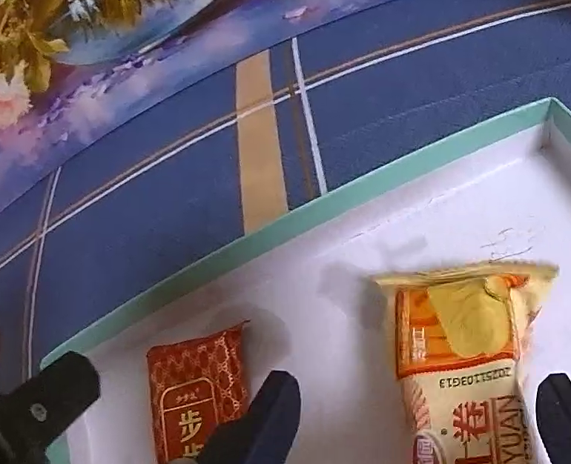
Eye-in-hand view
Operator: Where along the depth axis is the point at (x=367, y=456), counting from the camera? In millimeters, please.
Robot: 154 millimetres.
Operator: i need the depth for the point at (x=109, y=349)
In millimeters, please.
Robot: 226 millimetres.
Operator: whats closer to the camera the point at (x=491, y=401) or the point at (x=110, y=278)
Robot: The point at (x=491, y=401).
